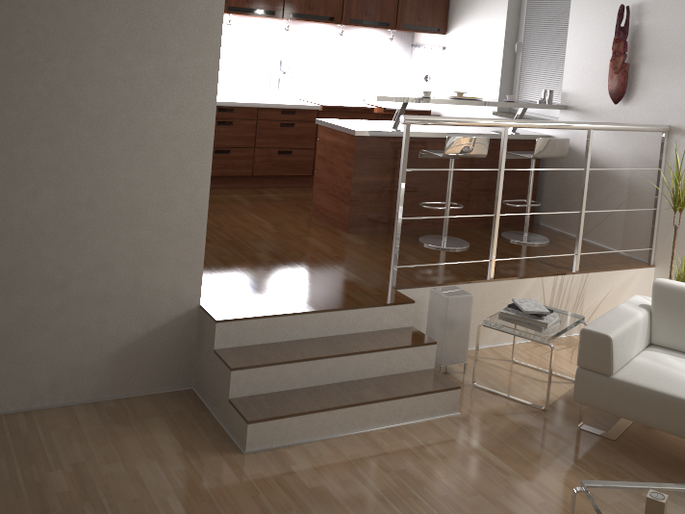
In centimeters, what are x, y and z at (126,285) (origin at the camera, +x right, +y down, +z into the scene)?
(-109, 13, 444)

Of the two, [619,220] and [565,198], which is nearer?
[619,220]

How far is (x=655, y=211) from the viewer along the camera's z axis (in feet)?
20.4

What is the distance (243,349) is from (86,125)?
138 cm

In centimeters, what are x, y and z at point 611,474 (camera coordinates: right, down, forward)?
(128, 101, 422)

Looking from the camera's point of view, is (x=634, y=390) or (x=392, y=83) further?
(x=392, y=83)

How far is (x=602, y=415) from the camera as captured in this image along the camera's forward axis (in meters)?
4.84

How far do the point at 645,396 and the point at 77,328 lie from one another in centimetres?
280

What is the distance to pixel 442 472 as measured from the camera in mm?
4114

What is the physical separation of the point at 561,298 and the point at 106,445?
3.20m

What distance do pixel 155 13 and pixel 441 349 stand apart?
99.5 inches

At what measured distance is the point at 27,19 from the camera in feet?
12.6

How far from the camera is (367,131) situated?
6.30 meters

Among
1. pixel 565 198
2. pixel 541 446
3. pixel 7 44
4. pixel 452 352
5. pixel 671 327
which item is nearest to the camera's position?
pixel 7 44

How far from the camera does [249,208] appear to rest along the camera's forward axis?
23.1ft

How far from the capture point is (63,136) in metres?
4.07

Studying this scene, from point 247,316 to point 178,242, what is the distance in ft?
1.73

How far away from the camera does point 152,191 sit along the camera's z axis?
4.36 metres

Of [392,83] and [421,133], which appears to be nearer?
[421,133]

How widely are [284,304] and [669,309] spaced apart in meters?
2.12

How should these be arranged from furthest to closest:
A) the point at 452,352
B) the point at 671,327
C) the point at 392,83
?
the point at 392,83 > the point at 452,352 > the point at 671,327

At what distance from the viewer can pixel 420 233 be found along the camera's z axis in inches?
263

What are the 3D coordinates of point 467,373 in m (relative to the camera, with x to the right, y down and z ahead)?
(0.75, 0.68, 5.25)
